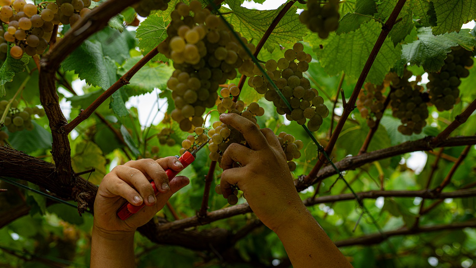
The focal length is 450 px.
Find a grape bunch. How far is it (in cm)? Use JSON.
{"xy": [291, 87], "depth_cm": 50.2}
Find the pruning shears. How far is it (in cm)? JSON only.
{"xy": [170, 174], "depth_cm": 54.6}
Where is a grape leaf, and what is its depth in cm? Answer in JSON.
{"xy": [355, 52], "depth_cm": 68.9}
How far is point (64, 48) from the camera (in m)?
0.381
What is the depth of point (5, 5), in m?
0.512
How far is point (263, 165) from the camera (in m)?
0.492
